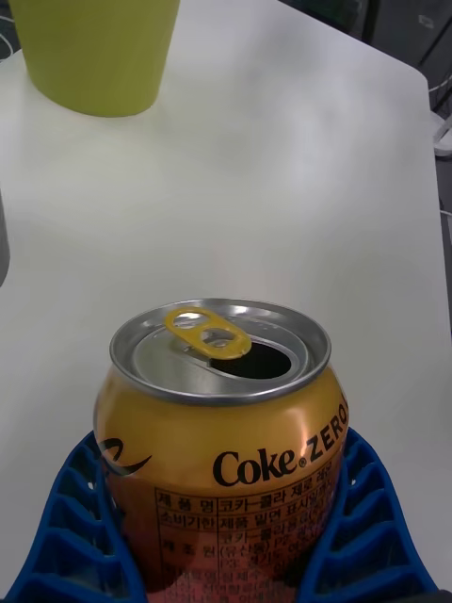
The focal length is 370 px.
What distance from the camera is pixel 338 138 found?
1.872 feet

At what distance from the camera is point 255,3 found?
74.3 centimetres

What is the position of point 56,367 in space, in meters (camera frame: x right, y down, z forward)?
(-0.128, 0.049, 0.281)

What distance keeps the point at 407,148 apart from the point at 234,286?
46.0 cm

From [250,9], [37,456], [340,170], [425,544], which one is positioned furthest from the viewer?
[250,9]

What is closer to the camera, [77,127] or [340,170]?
[77,127]

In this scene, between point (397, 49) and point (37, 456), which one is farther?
point (397, 49)

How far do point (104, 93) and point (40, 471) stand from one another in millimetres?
392

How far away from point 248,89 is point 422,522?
589mm

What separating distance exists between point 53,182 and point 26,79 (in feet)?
0.56

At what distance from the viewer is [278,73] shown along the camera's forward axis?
24.44 inches

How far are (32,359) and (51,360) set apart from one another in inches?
0.53

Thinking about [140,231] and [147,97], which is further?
[147,97]

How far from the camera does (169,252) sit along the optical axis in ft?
1.21

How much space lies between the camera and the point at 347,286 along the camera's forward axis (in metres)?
0.41

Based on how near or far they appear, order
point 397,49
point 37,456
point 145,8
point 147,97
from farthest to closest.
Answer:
point 397,49
point 147,97
point 145,8
point 37,456

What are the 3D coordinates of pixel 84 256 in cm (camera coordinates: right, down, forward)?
(-12.8, -4.3, 33.8)

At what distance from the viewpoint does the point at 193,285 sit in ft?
1.17

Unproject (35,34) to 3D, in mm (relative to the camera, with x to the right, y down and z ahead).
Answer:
(-192, -273, 372)

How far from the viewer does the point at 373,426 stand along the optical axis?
1.091ft

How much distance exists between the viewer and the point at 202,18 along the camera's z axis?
0.64 m

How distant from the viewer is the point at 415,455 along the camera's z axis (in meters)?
0.33

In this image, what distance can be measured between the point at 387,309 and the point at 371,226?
12.8 centimetres
